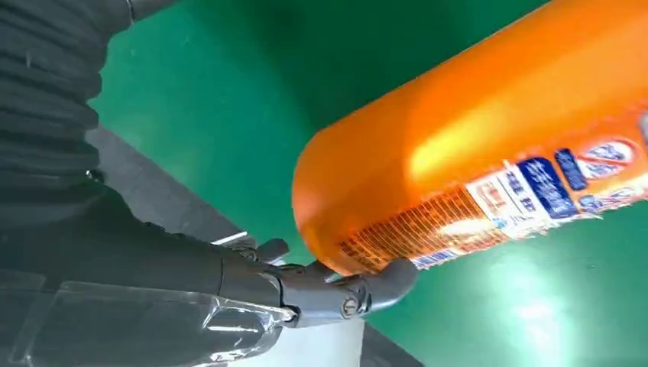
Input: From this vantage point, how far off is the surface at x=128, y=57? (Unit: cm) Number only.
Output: 19
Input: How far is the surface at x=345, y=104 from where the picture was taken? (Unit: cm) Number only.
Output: 19
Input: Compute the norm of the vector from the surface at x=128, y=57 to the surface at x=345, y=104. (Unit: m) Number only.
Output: 0.13
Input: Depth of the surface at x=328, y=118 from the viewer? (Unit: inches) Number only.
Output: 8
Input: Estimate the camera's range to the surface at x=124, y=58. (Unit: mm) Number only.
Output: 195
